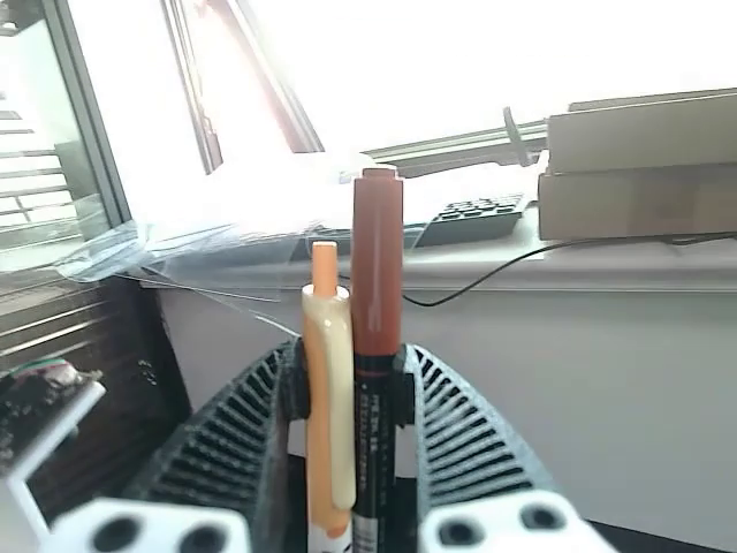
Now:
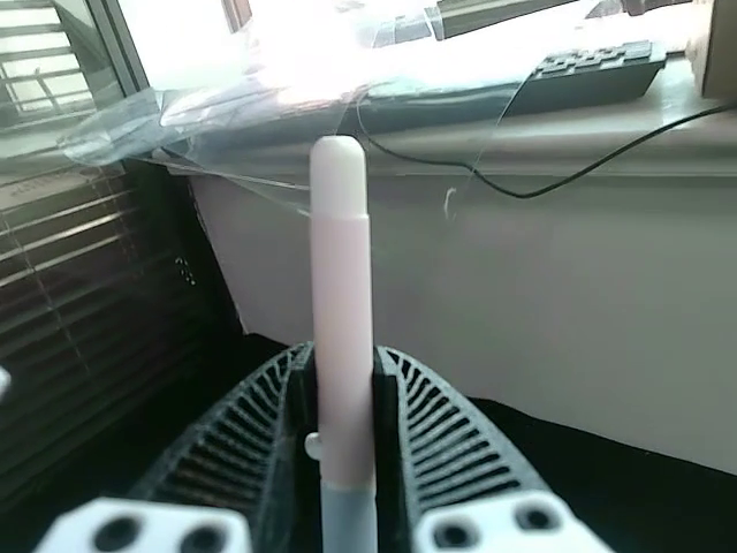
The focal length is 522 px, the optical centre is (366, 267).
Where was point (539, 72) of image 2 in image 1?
[440, 216]
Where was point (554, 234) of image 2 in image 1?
[459, 334]
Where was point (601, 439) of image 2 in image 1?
hidden
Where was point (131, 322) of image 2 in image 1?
[92, 424]
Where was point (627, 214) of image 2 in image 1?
[507, 319]
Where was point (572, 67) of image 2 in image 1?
[462, 213]
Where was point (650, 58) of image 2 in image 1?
[514, 209]
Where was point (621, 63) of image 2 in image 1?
[495, 212]
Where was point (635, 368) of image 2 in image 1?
[532, 444]
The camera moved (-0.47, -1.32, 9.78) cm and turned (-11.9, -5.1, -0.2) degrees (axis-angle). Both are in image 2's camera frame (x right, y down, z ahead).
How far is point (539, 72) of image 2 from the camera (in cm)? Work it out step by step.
Match in image 1: (440, 216)
Lens distortion: small
With the camera's turn undone = (440, 216) rotated by (11.9, 5.1, 0.2) degrees = (493, 101)
Parallax in x = 493 - 539 = -46 px
Pixels from centre = 493 - 366 = 127 px
Depth = (focal length * move right - pixels from centre * move ahead) / parallax = (522 * (-0.47) - 127 * 9.78) / (-46) = (-245.34 - 1242.06) / (-46) = -1487.4 / (-46) = 32.3 cm
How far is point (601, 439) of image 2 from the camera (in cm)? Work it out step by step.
Match in image 1: hidden, so can't triangulate
Depth ~ 45.4 cm
